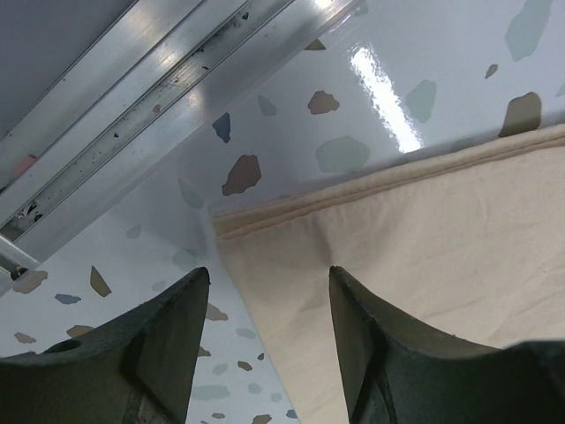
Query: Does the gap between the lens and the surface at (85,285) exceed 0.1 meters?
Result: yes
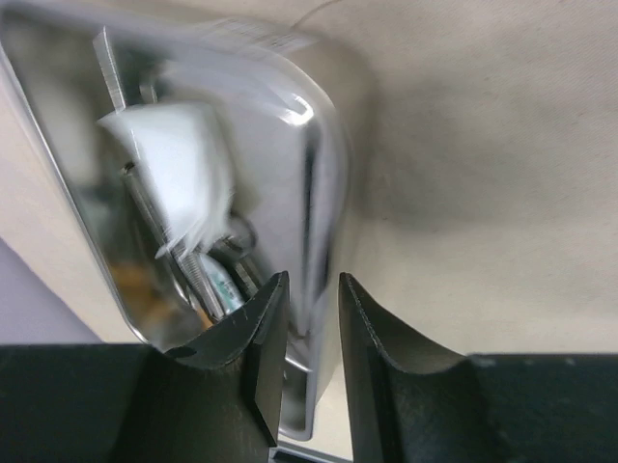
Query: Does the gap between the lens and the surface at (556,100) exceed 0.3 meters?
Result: no
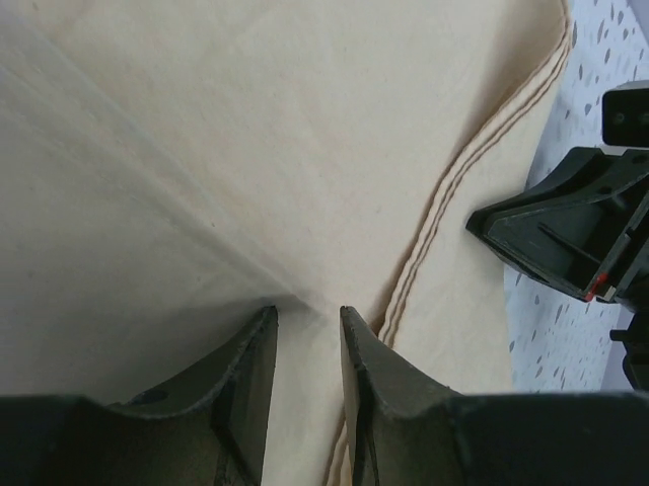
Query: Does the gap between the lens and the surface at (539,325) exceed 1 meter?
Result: no
